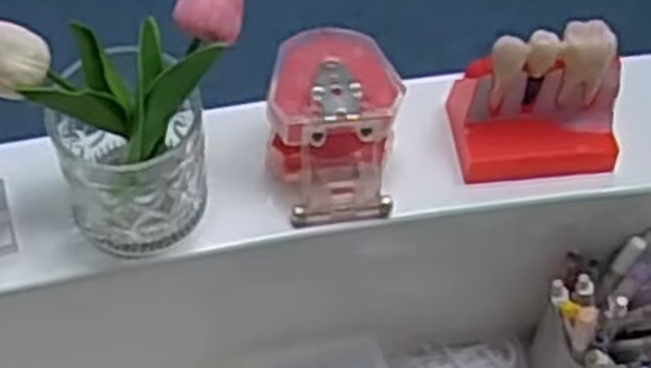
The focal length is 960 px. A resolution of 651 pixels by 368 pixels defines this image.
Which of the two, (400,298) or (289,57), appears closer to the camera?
(289,57)

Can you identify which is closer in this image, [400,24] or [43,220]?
[43,220]

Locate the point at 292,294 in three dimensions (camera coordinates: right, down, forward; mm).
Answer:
(-26, 86, 753)

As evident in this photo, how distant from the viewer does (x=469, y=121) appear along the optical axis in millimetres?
574

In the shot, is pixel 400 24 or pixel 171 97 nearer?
pixel 171 97

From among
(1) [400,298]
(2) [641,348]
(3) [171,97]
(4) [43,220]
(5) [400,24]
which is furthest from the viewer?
(5) [400,24]

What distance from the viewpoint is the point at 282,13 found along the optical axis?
2.016 meters

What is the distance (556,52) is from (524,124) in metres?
0.073

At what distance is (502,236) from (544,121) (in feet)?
0.589

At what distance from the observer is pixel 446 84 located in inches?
23.85

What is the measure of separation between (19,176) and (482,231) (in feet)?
1.194

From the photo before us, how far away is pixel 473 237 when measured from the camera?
0.757 metres

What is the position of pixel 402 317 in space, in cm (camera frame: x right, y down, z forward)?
(5.9, 10.3, 74.9)

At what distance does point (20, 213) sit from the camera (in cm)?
55.5

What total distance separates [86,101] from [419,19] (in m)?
1.651

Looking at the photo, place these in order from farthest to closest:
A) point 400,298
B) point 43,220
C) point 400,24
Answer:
point 400,24, point 400,298, point 43,220

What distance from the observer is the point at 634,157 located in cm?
73.3

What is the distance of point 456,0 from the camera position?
7.062ft

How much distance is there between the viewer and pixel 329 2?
210.6 centimetres

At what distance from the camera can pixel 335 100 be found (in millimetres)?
528

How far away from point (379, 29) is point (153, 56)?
156.7 cm

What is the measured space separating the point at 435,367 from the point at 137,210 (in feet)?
0.965

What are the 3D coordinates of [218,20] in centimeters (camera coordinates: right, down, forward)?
(-5.3, -8.1, 47.4)
